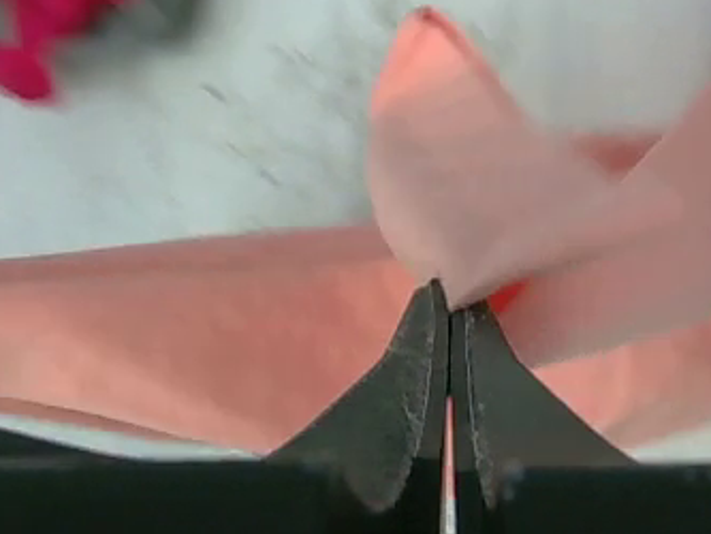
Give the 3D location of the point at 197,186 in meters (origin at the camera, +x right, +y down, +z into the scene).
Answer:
(-0.118, -0.062, 0.651)

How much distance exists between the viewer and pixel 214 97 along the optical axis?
0.648 meters

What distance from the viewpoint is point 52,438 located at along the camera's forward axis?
2.403 feet

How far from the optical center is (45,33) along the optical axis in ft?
2.036

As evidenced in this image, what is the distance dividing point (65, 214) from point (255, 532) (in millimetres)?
741

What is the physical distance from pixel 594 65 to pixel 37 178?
1.653 ft

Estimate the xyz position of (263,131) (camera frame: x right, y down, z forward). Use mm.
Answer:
(-66, -100, 618)

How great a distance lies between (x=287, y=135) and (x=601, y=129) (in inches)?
9.21

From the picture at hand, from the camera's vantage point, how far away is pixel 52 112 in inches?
29.70

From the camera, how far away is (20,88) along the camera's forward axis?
25.09 inches

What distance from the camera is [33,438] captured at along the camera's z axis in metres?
0.744

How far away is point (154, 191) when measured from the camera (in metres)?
0.677

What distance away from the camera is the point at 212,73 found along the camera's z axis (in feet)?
2.134

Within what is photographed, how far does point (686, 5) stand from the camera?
0.449m

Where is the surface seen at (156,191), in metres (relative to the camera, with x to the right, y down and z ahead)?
(-0.154, -0.061, 0.676)
